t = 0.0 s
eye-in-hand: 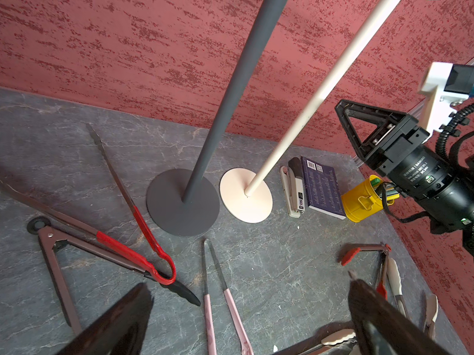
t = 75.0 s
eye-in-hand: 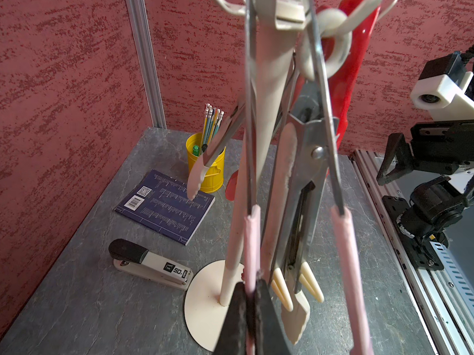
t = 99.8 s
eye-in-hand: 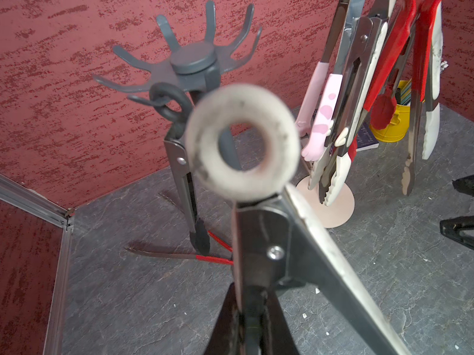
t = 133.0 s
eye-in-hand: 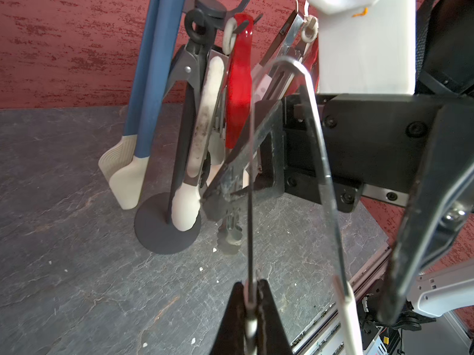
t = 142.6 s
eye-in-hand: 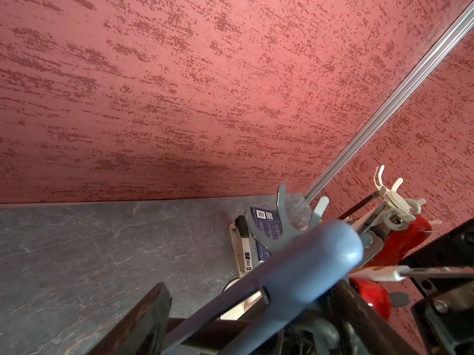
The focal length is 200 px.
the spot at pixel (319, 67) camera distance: 18 inches
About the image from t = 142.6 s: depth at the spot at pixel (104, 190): 20 inches
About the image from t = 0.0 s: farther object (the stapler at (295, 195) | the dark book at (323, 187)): the dark book
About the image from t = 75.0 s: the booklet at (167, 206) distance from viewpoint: 19 inches
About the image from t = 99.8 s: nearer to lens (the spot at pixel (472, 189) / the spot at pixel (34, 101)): the spot at pixel (472, 189)
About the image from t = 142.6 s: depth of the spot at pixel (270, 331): 3 inches
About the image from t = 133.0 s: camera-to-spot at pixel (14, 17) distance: 16 inches
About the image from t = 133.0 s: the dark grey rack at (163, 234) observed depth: 18 inches
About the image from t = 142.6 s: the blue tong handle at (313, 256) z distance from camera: 3 inches
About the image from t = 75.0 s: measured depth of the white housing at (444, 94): 8 inches
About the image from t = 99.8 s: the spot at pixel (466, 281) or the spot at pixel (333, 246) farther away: the spot at pixel (466, 281)
